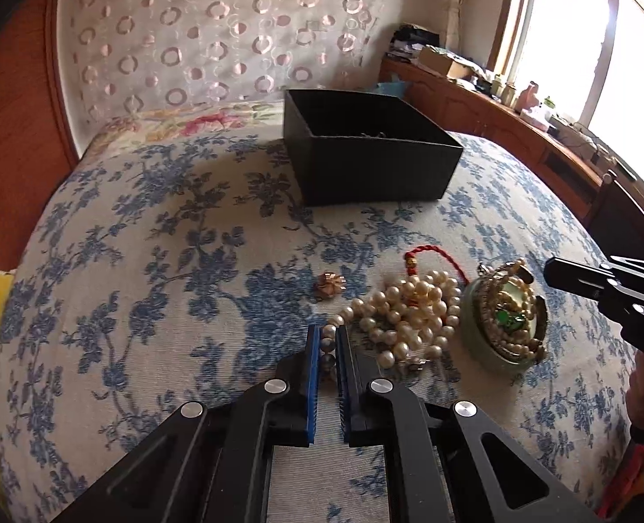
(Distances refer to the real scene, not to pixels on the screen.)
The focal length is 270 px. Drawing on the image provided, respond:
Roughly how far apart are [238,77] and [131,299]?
2.005m

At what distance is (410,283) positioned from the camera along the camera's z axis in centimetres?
13.8

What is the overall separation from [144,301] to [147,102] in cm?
205.0

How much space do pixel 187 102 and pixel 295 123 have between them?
1934 mm

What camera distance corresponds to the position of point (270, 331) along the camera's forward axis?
0.132 meters

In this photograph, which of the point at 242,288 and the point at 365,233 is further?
the point at 365,233

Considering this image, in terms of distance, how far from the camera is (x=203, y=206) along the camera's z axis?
188mm

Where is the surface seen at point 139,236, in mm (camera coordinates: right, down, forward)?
(-132, -19, 163)

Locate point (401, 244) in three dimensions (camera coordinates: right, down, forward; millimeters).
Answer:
(56, -12, 183)

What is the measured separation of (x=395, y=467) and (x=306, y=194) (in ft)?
0.572

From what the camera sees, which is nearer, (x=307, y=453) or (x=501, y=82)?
(x=307, y=453)

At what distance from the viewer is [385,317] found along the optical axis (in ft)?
0.452

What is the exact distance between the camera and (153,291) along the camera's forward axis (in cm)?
13.7

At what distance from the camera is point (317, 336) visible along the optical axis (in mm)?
113

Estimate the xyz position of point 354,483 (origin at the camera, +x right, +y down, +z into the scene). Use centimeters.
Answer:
(1.3, 9.6, 8.7)

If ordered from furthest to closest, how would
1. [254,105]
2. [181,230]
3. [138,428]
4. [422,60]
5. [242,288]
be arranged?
1. [422,60]
2. [254,105]
3. [181,230]
4. [242,288]
5. [138,428]

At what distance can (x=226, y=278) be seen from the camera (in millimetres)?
150

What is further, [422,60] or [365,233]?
[422,60]

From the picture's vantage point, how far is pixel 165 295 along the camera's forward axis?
0.137m

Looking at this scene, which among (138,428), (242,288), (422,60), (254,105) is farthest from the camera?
(422,60)

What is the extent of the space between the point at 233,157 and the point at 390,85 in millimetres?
1771

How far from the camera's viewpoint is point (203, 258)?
157 millimetres

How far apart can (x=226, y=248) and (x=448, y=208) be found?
0.187m
